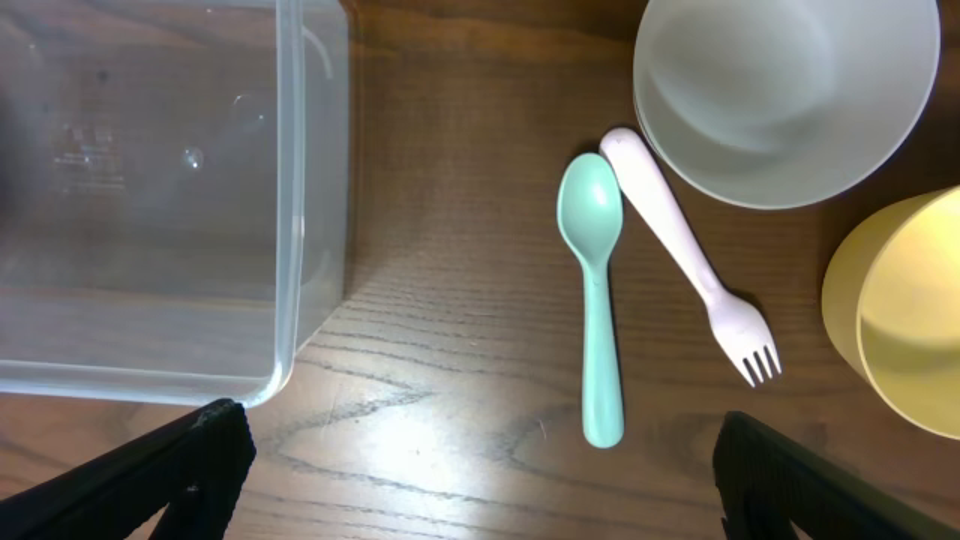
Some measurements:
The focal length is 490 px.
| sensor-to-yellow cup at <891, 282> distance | 10in |
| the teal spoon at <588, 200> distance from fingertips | 7in |
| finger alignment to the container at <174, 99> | 6in to the left; 2in up |
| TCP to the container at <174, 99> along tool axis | 8in |
